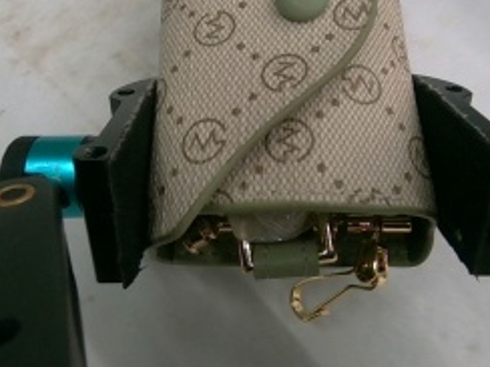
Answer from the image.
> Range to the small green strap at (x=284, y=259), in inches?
approximately 3.3 inches
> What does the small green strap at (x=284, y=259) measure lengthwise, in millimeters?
approximately 12 millimeters
